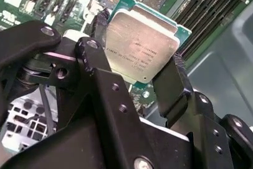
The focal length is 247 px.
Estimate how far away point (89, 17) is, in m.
0.231
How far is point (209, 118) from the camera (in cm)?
10.2
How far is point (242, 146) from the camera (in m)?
0.102
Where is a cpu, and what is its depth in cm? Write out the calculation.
Position in the image: (141, 46)
Opposite edges: (108, 26), (167, 61)
Size in the image = sqrt((167 - 108)**2 + (61 - 26)**2) = 69 px
Physical size ~ 4.2 cm
Distance = focal length * physical size / size in the image = 247 * 4.2 / 69 = 15.0 cm
